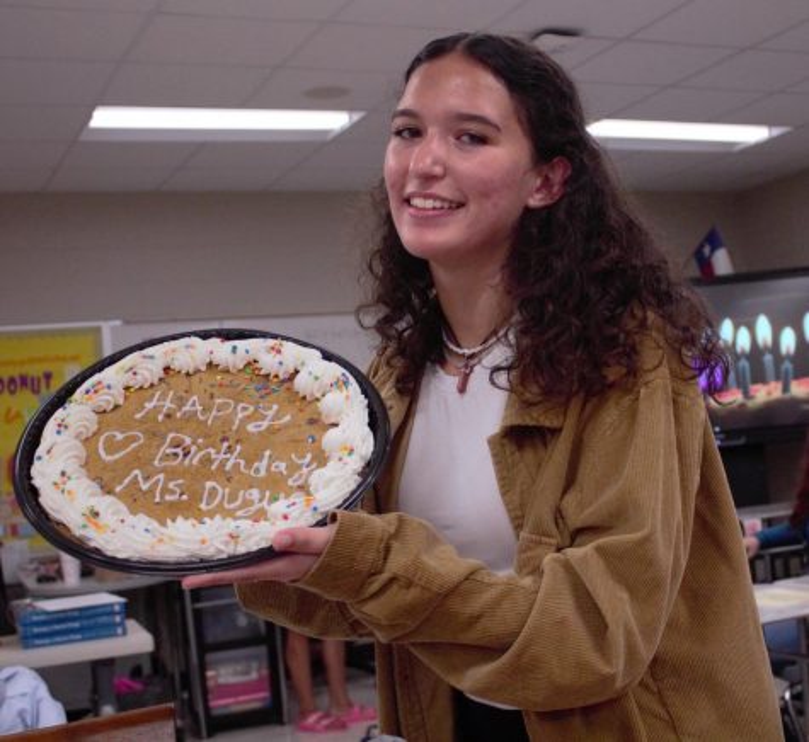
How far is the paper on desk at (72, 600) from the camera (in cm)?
380.9
